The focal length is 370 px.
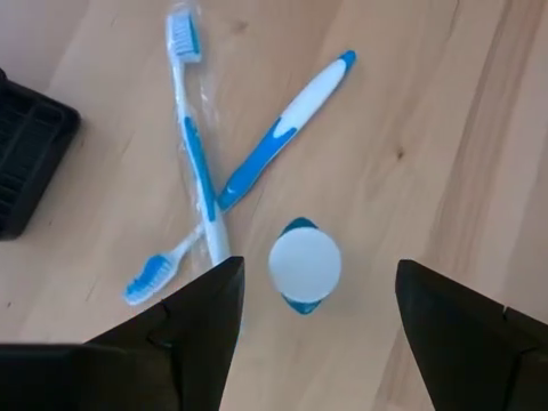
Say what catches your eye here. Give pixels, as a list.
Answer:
- cap (305, 265)

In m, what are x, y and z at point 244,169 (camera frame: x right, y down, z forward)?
(-0.016, -0.020, 0.203)

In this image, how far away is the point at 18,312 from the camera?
0.658ft

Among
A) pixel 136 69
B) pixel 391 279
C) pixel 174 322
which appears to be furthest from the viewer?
pixel 136 69

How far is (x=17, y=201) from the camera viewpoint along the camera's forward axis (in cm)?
19.3

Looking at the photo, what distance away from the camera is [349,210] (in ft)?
0.675

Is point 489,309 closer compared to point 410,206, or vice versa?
point 489,309

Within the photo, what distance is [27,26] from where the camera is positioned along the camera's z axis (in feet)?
0.744

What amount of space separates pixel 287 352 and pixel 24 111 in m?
0.191

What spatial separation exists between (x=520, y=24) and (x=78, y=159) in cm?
27.7

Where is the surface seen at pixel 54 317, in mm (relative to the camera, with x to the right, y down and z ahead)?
(-118, 60, 200)

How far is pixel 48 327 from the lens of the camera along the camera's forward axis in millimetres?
199

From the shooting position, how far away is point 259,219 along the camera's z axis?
8.11 inches

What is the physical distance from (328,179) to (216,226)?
6.7 cm

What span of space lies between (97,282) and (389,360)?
0.535ft

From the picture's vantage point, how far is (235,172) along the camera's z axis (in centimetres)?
20.4

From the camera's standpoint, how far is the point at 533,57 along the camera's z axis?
21.8 cm

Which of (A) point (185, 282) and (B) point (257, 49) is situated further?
(B) point (257, 49)
